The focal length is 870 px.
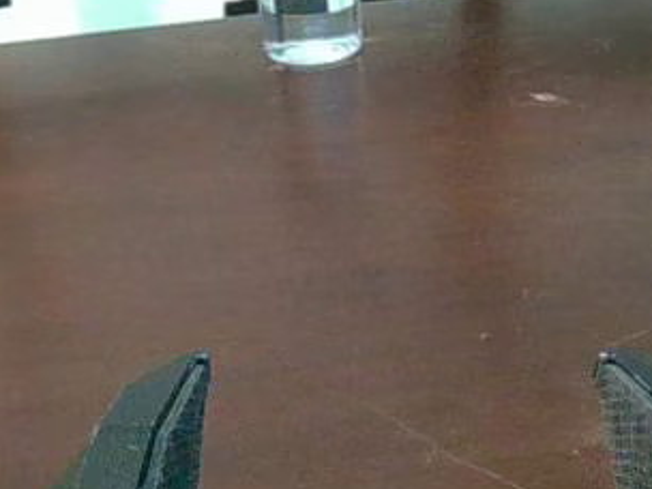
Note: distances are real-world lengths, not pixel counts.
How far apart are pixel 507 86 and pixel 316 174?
15.1cm

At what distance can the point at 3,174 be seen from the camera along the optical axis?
489 mm

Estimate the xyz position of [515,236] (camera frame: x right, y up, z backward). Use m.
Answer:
(0.083, 0.003, -0.381)

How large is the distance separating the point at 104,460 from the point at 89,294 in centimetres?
30.3

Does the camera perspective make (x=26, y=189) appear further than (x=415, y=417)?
Yes

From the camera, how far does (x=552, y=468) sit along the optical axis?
0.866 ft

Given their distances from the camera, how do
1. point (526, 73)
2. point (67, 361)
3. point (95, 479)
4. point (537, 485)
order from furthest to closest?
1. point (526, 73)
2. point (67, 361)
3. point (537, 485)
4. point (95, 479)

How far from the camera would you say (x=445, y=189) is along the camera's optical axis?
0.424 meters

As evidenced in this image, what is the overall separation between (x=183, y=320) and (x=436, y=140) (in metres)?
0.191

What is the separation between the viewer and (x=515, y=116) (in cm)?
49.0

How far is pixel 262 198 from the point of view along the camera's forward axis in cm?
43.4

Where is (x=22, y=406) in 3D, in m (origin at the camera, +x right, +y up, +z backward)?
(-0.110, -0.059, -0.312)

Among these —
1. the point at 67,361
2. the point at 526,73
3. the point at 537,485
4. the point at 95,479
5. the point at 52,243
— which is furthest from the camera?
the point at 526,73

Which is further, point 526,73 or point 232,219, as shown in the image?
point 526,73

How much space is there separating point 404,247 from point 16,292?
17.2cm

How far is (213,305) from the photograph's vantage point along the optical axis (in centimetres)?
35.6

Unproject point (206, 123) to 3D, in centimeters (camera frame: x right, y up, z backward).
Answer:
(-7.2, 7.2, -52.3)

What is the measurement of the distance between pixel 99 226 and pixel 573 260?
0.733 ft

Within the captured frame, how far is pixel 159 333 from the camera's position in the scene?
342 millimetres

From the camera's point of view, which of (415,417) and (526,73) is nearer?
(415,417)

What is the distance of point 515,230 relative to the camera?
386 millimetres

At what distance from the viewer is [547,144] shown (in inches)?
18.00
